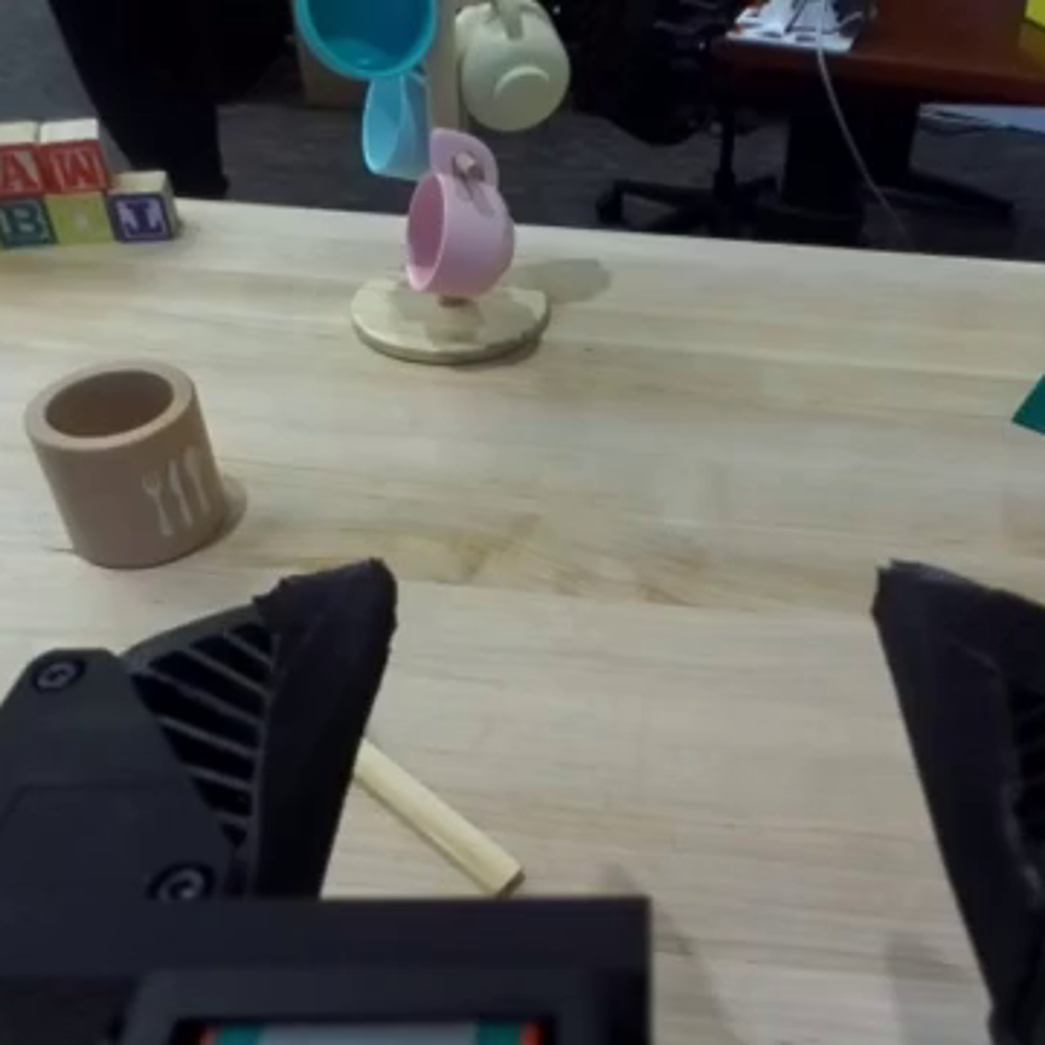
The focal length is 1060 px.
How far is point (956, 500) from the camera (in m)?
0.46
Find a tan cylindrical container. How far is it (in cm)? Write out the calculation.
Position in the image: (111, 422)
Endpoints: (96, 366), (161, 562)
Apparent size = sqrt((161 - 96)**2 + (562 - 366)**2) = 206 px
Actual size ~ 7.9 cm
Distance from the camera = focal length * actual size / apparent size = 1060 * 7.9 / 206 = 40.7 cm
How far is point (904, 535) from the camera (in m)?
0.44
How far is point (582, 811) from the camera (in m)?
0.33
